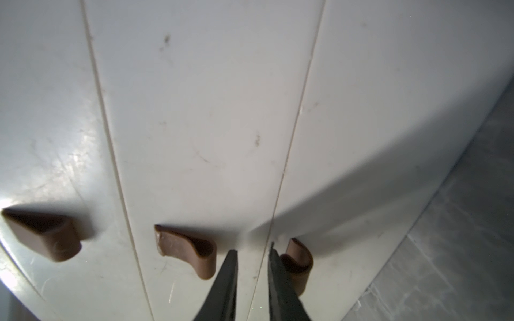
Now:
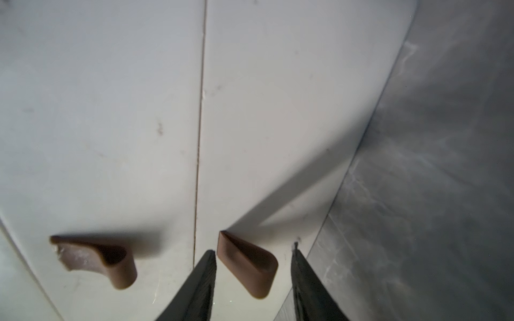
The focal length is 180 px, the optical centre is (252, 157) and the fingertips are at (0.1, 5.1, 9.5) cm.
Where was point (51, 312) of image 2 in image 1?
[141, 288]
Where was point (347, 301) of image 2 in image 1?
out of view
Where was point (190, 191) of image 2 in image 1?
[272, 197]
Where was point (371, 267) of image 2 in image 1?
[474, 302]
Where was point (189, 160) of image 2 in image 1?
[276, 169]
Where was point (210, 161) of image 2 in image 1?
[294, 171]
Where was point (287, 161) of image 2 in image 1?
[369, 176]
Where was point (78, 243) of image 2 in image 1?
[175, 233]
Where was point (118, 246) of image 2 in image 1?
[206, 241]
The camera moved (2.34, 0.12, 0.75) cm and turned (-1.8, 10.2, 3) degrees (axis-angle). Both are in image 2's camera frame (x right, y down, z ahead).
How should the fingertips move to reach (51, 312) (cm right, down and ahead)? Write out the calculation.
Same point in image 1: (141, 288)
Lens distortion: small
Corrected for the turn = (141, 288) rotated by (1.8, -10.2, -3) degrees = (103, 304)
Shift in x = 103 - 51 = 52 px
Pixels from centre = 103 - 252 = -149 px
Depth = (focal length * move right - pixels from centre * move ahead) / shift = (180 * 2.34 - (-149) * 0.75) / 52 = (421.2 - (-111.75)) / 52 = 532.95 / 52 = 10.2 cm
Right of the camera ≈ -11.4 cm
Down from the camera ≈ 8.2 cm
Offset = (right, down, depth) - fingertips = (-11.4, 8.2, 10.2) - (0.1, 5.1, 9.5) = (-11.5, 3.1, 0.7) cm
Between the fingers? no
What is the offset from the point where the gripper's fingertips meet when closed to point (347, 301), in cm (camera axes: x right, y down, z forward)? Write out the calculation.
Same point in image 1: out of view, so can't triangulate
Depth ≈ 9.0 cm
Right of the camera ≈ 4.8 cm
Down from the camera ≈ 6.8 cm
Offset = (right, down, depth) - fingertips = (4.8, 6.8, 9.0) - (0.1, 5.1, 9.5) = (4.7, 1.7, -0.5) cm
Between the fingers? maybe
